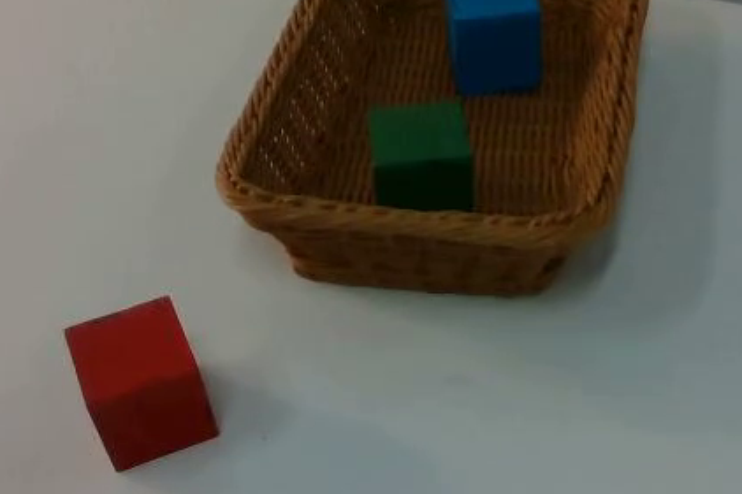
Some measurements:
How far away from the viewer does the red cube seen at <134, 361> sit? About 46.5 cm.
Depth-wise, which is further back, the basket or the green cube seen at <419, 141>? The basket.
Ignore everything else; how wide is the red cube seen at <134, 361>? About 4.7 cm.
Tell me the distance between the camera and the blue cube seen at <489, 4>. About 60.9 cm.
